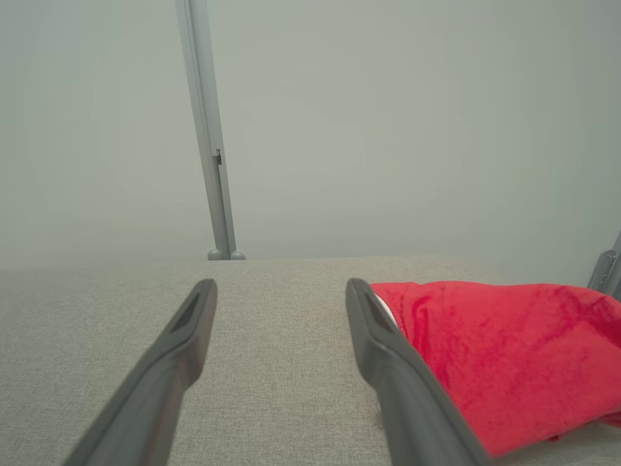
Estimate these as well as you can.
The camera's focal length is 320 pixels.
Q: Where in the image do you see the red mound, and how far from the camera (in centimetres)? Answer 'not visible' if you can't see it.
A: column 521, row 356, 25.2 cm
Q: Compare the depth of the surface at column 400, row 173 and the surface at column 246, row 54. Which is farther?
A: the surface at column 400, row 173
